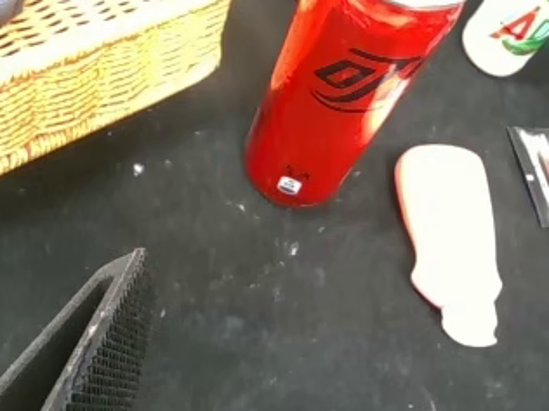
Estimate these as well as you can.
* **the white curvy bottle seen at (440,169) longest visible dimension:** 11.6 cm
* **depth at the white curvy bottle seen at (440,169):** 31.9 cm
